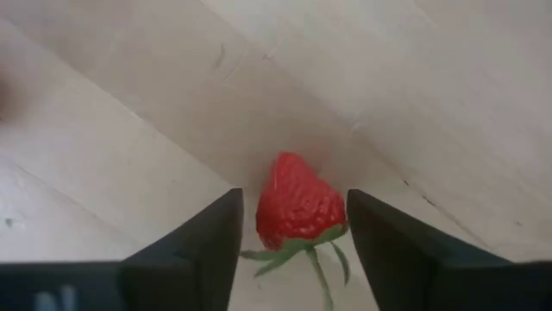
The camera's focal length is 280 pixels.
Give the depth of the red strawberry at (297, 207) relative to the camera. Answer in inches. Approximately 3.7 in.
Quick check: how far is the red strawberry at (297, 207) from the point at (348, 194) in inches? Approximately 1.1 in.
In three-dimensional space, how far apart are the point at (451, 282) and the point at (477, 195) in inches? Approximately 2.8 in.
The point at (451, 282) vs the point at (379, 292): is the first one nearer the camera? Yes.
